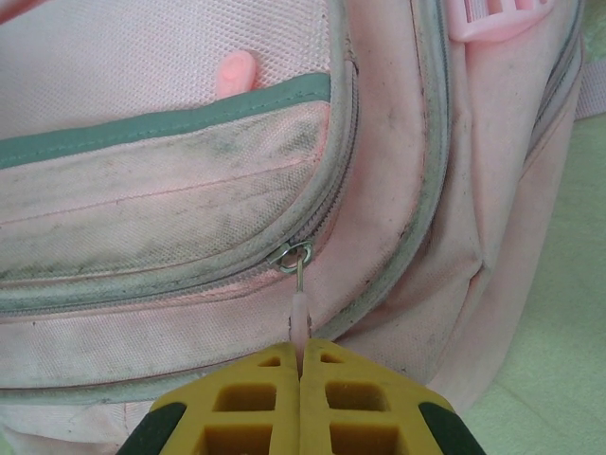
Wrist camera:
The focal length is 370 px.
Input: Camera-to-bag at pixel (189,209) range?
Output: Approximately 121 millimeters
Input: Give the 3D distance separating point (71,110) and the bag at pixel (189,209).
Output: Approximately 73 millimeters
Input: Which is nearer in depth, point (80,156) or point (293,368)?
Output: Point (293,368)
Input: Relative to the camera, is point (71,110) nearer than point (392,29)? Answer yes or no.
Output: No
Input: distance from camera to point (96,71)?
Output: Approximately 149 millimeters
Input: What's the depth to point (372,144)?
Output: Approximately 117 millimeters
